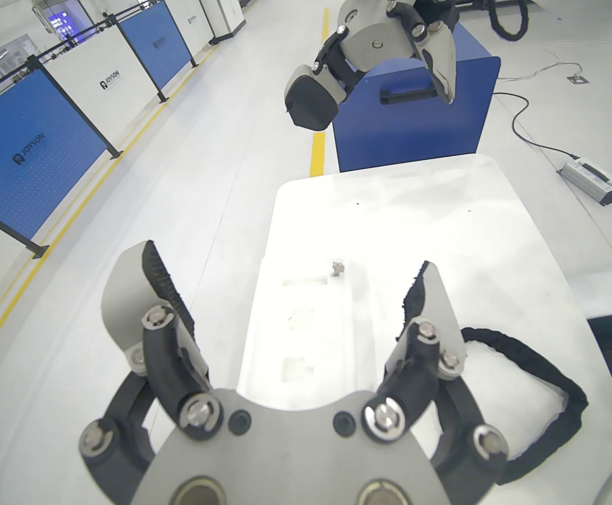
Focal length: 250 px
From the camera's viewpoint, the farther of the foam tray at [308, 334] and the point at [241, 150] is the point at [241, 150].
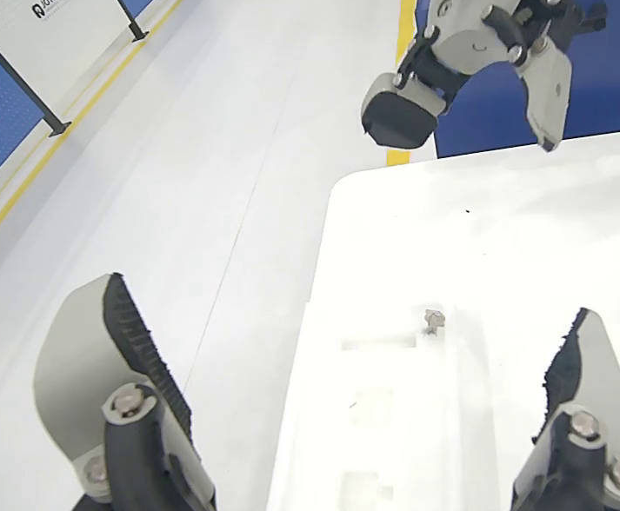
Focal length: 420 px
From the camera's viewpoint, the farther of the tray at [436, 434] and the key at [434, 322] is the key.
